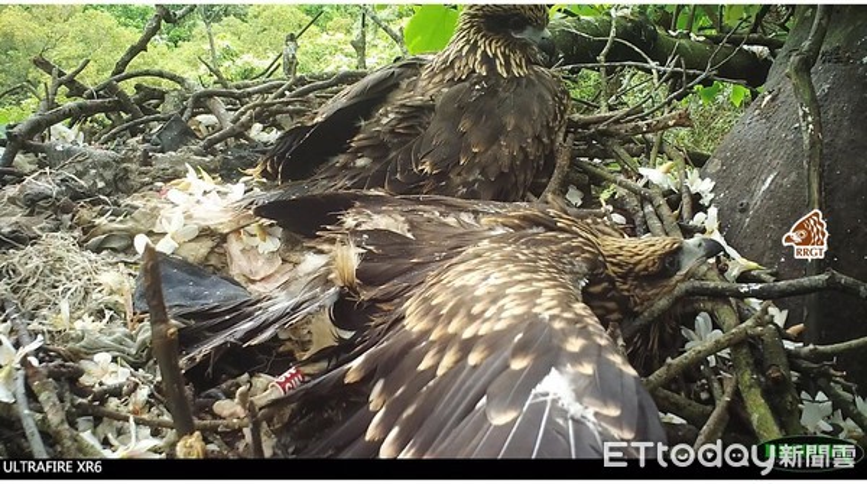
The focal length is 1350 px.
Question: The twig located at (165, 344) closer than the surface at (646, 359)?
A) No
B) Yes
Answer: B

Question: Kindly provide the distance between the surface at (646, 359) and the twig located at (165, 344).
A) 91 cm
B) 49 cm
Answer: B

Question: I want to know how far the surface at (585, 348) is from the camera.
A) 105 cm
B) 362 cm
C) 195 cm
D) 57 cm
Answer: A

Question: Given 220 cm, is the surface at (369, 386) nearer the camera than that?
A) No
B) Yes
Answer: B

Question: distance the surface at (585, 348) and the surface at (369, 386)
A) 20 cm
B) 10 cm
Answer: A

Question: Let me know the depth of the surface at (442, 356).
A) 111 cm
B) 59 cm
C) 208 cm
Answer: A

